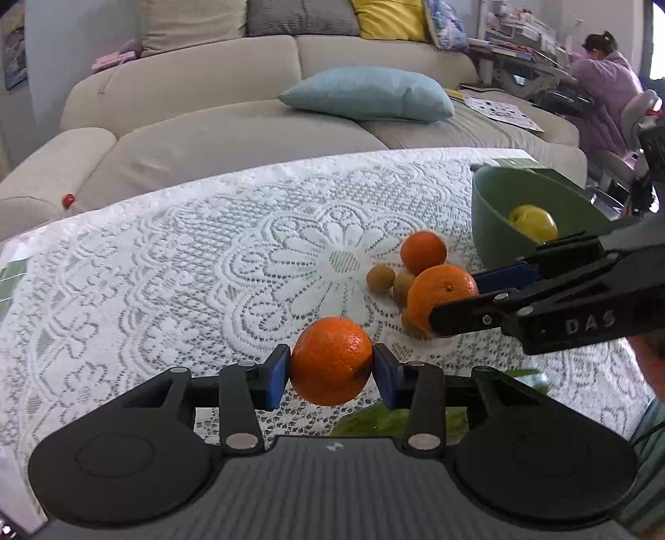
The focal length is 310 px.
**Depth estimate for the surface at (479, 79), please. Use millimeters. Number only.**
1311

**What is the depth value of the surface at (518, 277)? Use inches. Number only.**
6.8

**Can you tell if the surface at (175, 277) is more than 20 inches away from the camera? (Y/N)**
N

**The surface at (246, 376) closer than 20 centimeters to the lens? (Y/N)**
Y

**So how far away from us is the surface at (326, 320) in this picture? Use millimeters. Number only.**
148

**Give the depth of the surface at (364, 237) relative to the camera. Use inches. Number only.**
13.5

